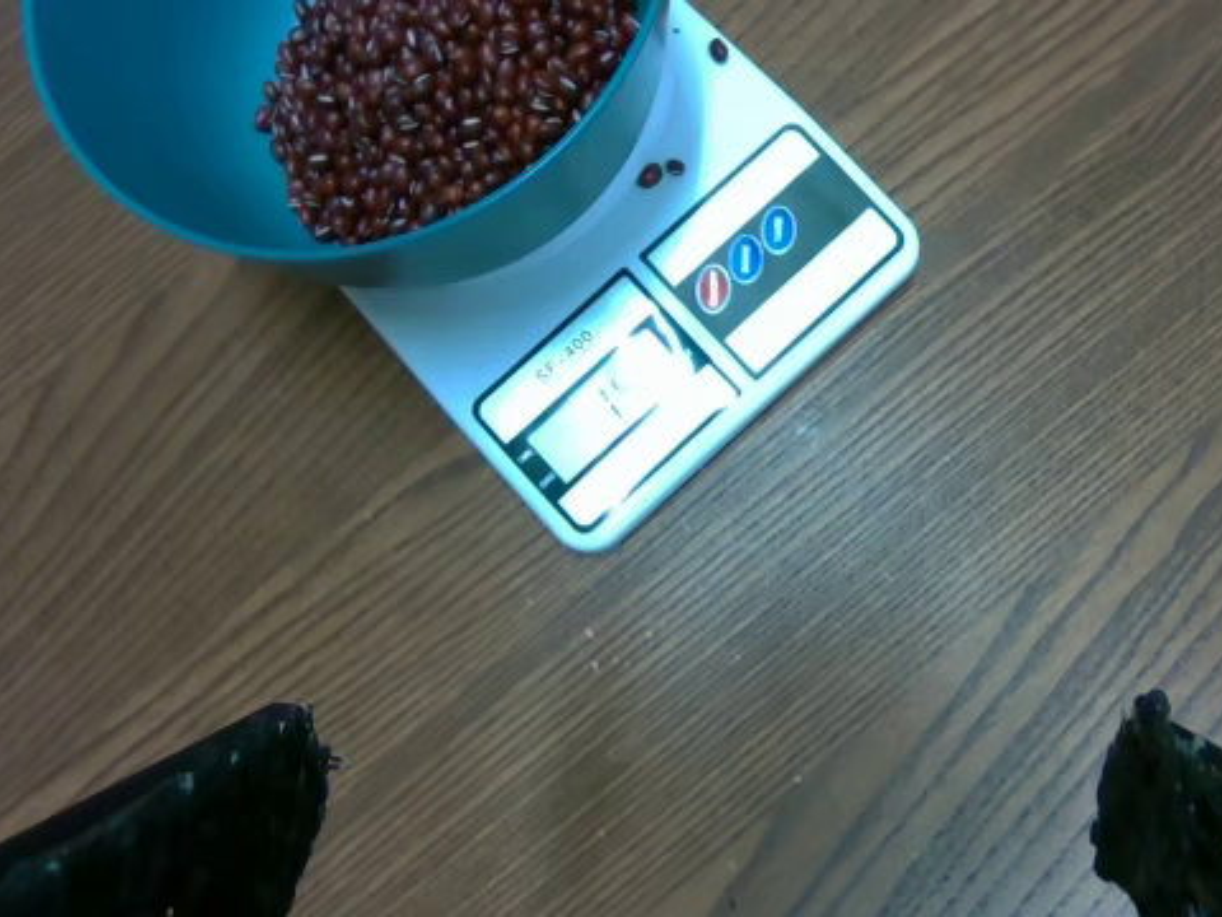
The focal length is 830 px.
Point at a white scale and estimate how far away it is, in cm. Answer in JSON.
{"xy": [607, 355], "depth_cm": 26.5}
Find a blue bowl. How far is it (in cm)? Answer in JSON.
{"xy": [154, 67], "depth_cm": 23.4}
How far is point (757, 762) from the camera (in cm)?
25.8
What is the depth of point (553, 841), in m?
0.260
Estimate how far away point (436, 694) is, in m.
0.271
